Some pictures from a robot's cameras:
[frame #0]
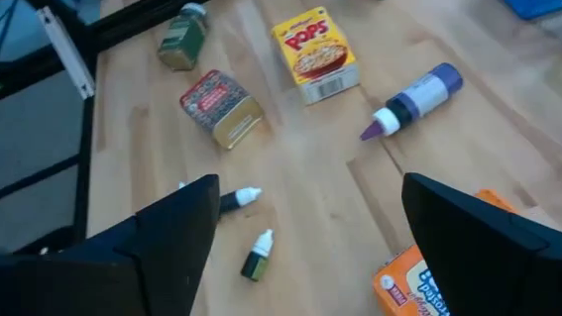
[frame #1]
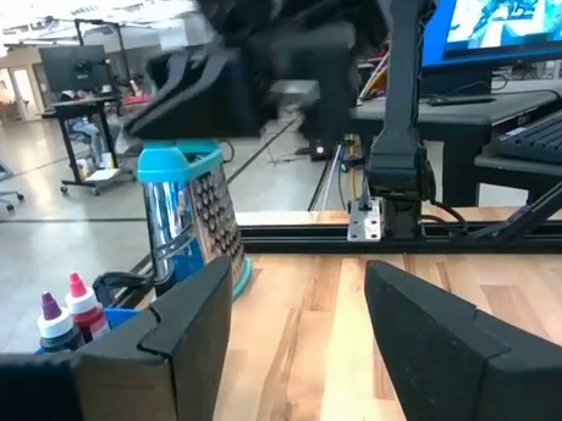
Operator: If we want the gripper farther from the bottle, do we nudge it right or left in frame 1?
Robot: right
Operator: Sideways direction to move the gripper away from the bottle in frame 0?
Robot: left
